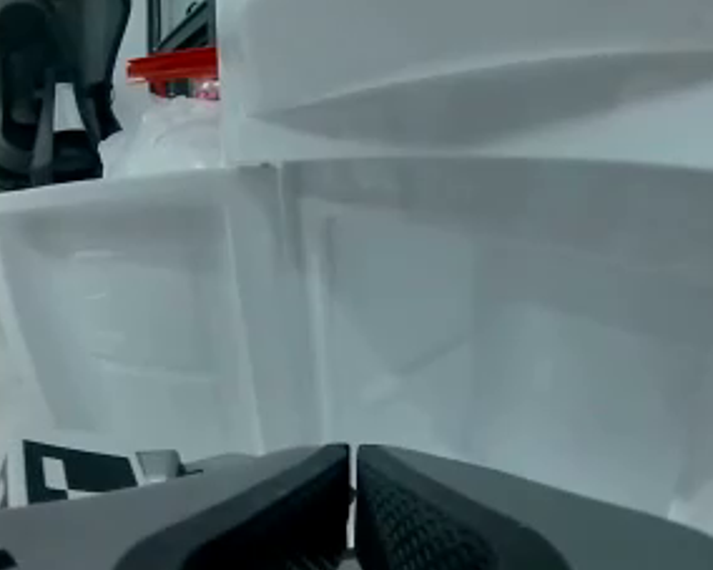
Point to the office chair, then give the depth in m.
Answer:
column 51, row 38, 0.85 meters
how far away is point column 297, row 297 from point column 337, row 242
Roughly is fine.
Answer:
0.05 meters
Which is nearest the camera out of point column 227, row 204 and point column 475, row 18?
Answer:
Point column 475, row 18
